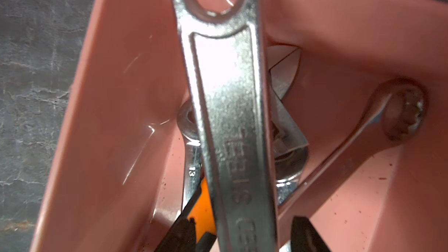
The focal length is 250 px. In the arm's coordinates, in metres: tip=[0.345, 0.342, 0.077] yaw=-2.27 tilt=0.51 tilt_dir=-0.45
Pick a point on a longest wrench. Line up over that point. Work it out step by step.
Longest wrench: pixel (231, 105)
Going straight down, the gripper lands at: (241, 234)
Gap right in the picture: about -0.002 m
Gap up in the picture: about 0.047 m
Picture right, in the arm's axes = (cos(yaw), sin(yaw)) = (cos(-2.27), sin(-2.27)) = (-0.644, -0.765)
Picture up, in the arm's axes = (-sin(yaw), cos(yaw)) = (0.765, -0.644)
Move = gap right * picture right + gap up * picture up = -0.002 * (-0.644, -0.765) + 0.047 * (0.765, -0.644) = (0.037, -0.029) m
Target = tip + move = (0.345, 0.342) + (0.037, -0.029) = (0.382, 0.313) m
Distance to move = sqrt(0.037^2 + (-0.029)^2) = 0.047 m
Lined up before moving (within 0.02 m)? 0.047 >= 0.02, so no
